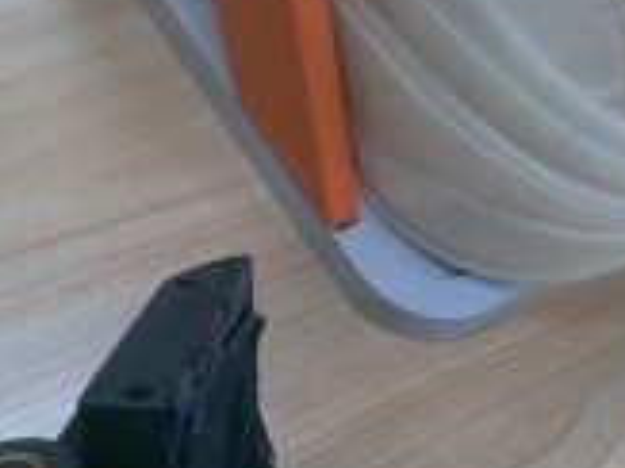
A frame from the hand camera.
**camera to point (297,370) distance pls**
17.0 centimeters

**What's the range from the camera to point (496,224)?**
15.5 centimeters

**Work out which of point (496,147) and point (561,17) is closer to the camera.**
point (496,147)

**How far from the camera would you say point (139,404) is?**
7.1 centimeters

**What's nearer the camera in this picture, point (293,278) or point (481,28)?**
point (481,28)

